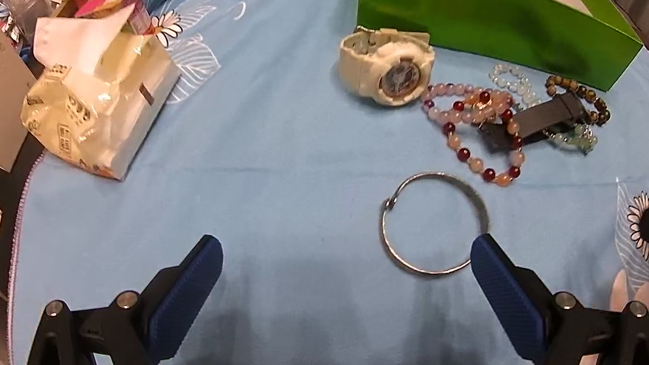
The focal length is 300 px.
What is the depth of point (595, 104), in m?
0.21
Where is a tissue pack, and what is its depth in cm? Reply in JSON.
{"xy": [100, 104], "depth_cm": 13.6}
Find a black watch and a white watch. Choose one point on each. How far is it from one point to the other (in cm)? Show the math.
Black watch: at (537, 119), depth: about 17.6 cm
White watch: at (387, 68), depth: about 17.0 cm
Difference in the image plane: about 11.0 cm
Depth difference = 17.6 - 17.0 = 0.6 cm
Total distance = sqrt(difference in the image plane^2 + depth difference^2) = sqrt(11.0^2 + 0.6^2) = 11.0 cm
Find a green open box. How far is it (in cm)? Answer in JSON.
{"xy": [488, 11], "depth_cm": 19.4}
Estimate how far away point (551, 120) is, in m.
0.17
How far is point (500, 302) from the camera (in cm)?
8.1
